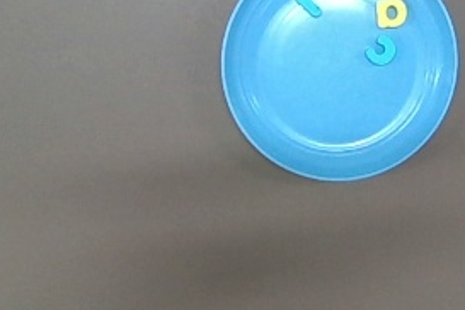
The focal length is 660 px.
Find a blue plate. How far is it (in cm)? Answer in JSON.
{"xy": [341, 43], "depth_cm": 56.4}
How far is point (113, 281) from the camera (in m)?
0.606
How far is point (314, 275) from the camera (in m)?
0.610
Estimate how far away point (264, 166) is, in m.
0.590
